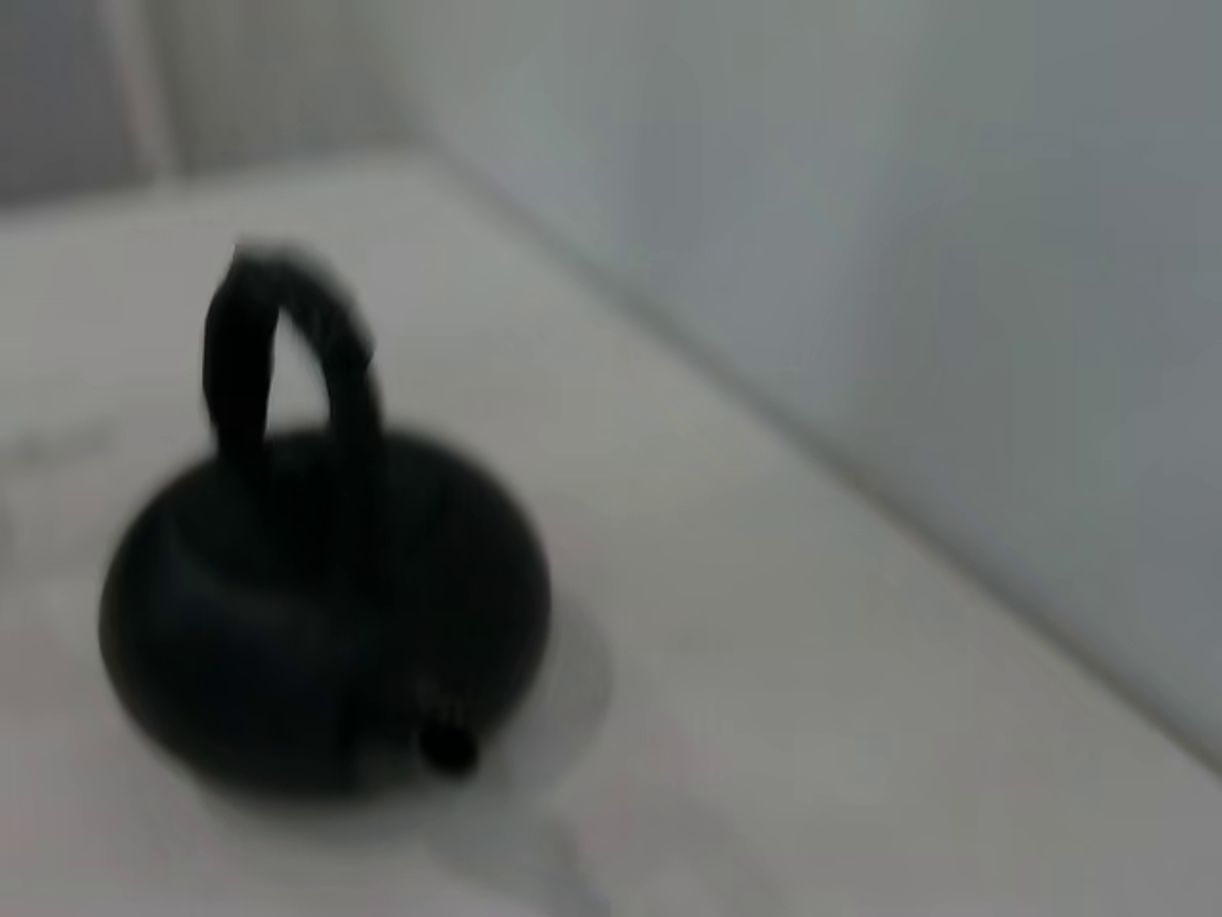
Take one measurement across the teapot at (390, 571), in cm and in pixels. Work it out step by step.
True span ≈ 12.0 cm
Edges: (167, 486), (547, 632)
Span in the image = √((547 − 167)² + (632 − 486)²) = 407 px
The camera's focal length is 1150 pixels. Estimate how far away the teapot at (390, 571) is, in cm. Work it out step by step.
Depth = focal length × true span / span in the image = 1150 × 12.0 / 407 = 33.9 cm
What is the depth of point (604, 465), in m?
0.506
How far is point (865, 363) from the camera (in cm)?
48.2
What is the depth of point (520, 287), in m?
0.646
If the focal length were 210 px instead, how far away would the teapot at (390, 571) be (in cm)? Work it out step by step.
Depth = focal length × true span / span in the image = 210 × 12.0 / 407 = 6.2 cm
